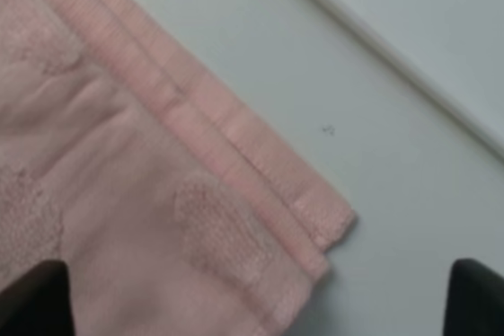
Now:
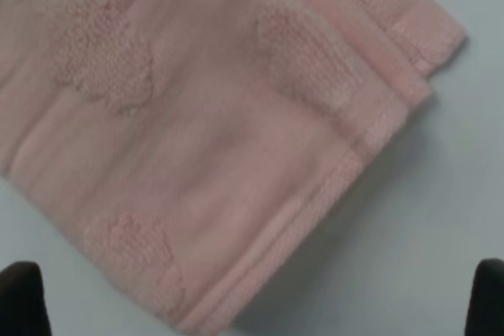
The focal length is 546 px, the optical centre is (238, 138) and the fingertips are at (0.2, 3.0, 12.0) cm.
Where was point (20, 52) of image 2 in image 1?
out of view
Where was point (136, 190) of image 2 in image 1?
out of view
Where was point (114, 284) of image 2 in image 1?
out of view
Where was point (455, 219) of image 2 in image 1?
out of view
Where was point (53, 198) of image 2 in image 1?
out of view
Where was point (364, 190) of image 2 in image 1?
out of view
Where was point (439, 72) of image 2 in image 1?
[335, 247]
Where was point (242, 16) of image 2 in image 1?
[160, 189]
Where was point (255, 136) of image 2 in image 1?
[164, 310]
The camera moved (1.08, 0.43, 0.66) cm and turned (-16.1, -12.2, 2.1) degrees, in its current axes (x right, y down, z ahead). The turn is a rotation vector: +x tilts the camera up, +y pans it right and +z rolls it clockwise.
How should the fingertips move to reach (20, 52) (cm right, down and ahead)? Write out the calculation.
Same point in image 1: out of view, so can't triangulate
Depth by eye ~ 18.1 cm
Right of the camera = (x - centre x) * depth / focal length = (20 - 238) * 18.1 / 546 = -7.2 cm
Down from the camera = (y - centre y) * depth / focal length = (52 - 138) * 18.1 / 546 = -2.9 cm
From the fingertips = (right, down, depth) - fingertips = (-7.2, -2.9, 18.1) - (0.2, 3.0, 12.0) = (-7.4, -5.9, 6.1) cm
Between the fingers? no
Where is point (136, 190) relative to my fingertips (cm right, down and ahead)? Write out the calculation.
Same point in image 1: out of view, so can't triangulate
Depth by eye ~ 18.0 cm
Right of the camera = (x - centre x) * depth / focal length = (136 - 238) * 18.0 / 546 = -3.4 cm
Down from the camera = (y - centre y) * depth / focal length = (190 - 138) * 18.0 / 546 = 1.7 cm
From the fingertips = (right, down, depth) - fingertips = (-3.4, 1.7, 18.0) - (0.2, 3.0, 12.0) = (-3.6, -1.3, 6.0) cm
Between the fingers? no
